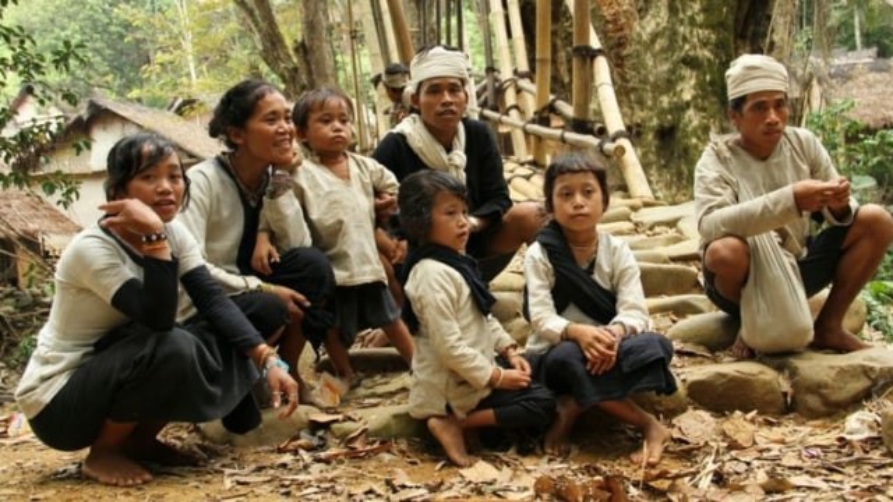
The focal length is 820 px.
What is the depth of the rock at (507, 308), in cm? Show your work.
Endpoints: (506, 291), (506, 321)
True size ~ 14.8 cm
Size in pixels = 321 - 291 = 30 px
Distance = focal length * true size / size in pixels = 820 * 14.8 / 30 = 404.5 cm
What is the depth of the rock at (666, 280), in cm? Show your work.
Endpoints: (640, 279), (698, 276)
True size ~ 30.5 cm
Size in pixels = sqrt((698 - 640)**2 + (279 - 276)**2) = 58 px
Distance = focal length * true size / size in pixels = 820 * 30.5 / 58 = 431.2 cm
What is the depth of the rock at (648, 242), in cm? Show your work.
Endpoints: (621, 238), (683, 237)
True size ~ 37.6 cm
Size in pixels = sqrt((683 - 621)**2 + (238 - 237)**2) = 62 px
Distance = focal length * true size / size in pixels = 820 * 37.6 / 62 = 497.3 cm
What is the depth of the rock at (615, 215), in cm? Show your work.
Endpoints: (603, 215), (632, 212)
True size ~ 20.6 cm
Size in pixels = sqrt((632 - 603)**2 + (215 - 212)**2) = 29 px
Distance = focal length * true size / size in pixels = 820 * 20.6 / 29 = 582.5 cm
